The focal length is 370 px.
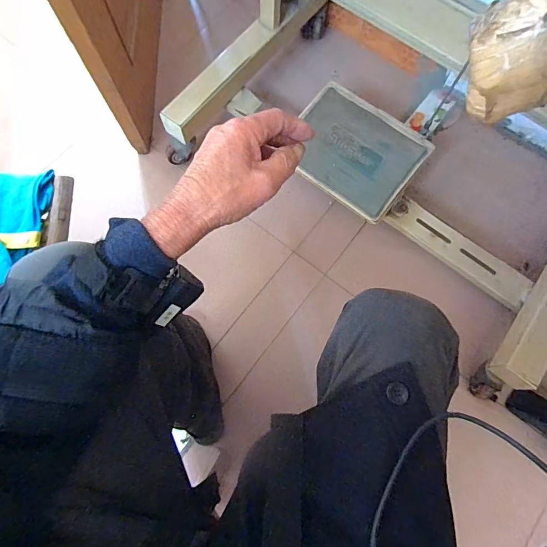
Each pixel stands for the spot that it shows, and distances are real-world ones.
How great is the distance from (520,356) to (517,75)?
0.487 meters

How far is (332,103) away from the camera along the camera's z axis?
788mm

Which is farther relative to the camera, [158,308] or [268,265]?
[268,265]

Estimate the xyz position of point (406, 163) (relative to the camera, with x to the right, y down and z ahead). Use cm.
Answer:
(26.9, -22.2, 74.8)

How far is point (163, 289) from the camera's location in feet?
1.043

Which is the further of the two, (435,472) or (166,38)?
(166,38)

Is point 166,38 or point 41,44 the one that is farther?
point 41,44

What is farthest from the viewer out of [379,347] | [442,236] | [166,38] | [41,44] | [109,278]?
[41,44]

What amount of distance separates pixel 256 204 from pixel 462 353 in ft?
2.140

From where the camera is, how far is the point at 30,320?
0.837 ft

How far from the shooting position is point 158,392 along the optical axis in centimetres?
37.7

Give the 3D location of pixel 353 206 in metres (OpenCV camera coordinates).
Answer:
(0.162, -0.136, 0.748)

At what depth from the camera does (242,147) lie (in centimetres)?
28.7

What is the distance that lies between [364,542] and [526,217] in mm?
801

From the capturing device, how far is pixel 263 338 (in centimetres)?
79.9

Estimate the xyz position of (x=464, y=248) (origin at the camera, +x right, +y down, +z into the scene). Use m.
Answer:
(0.392, -0.052, 0.763)

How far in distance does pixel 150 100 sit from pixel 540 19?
0.857 meters

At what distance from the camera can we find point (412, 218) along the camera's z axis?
782 mm

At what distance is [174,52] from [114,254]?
97.0 cm

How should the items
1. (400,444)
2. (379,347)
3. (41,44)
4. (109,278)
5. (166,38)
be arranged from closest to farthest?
(109,278) → (400,444) → (379,347) → (166,38) → (41,44)

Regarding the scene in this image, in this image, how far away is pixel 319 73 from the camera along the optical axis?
1.010m

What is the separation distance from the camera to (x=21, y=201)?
0.583m

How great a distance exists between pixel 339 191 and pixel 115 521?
0.643 m
